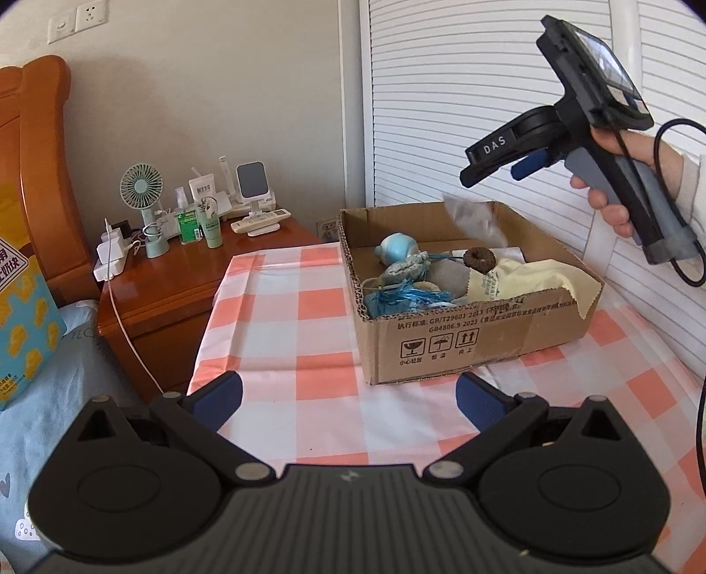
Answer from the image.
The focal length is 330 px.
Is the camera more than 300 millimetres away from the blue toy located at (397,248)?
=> Yes.
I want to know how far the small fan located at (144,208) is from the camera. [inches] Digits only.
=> 23.4
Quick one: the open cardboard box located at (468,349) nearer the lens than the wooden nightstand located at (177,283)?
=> Yes.
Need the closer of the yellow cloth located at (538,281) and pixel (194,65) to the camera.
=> yellow cloth located at (538,281)
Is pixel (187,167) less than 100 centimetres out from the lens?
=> Yes.
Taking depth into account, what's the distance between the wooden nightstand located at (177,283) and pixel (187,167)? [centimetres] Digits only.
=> 40.9
